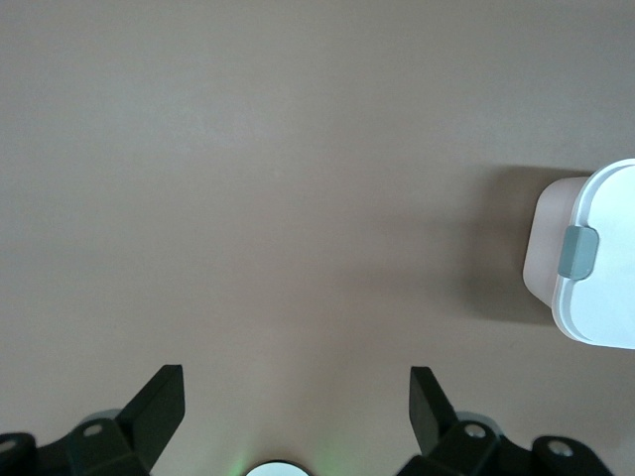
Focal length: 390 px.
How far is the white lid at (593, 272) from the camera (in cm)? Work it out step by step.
Physical size ≈ 21.8 cm
Endpoints: (593, 175), (593, 343)
Size in the image = 343 - 175 = 168 px
Depth = focal length · physical size / size in the image = 390 · 21.8 / 168 = 50.6 cm
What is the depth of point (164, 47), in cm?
56.1
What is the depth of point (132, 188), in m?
0.60
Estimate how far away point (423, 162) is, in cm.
59.5
